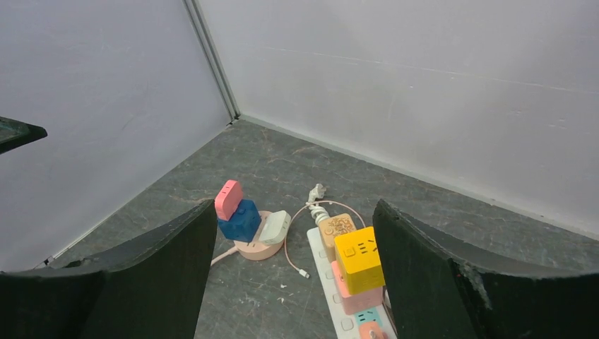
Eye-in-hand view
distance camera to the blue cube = 56.1 cm
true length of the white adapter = 6.7 cm
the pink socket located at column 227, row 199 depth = 53.5 cm
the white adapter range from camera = 55.9 cm
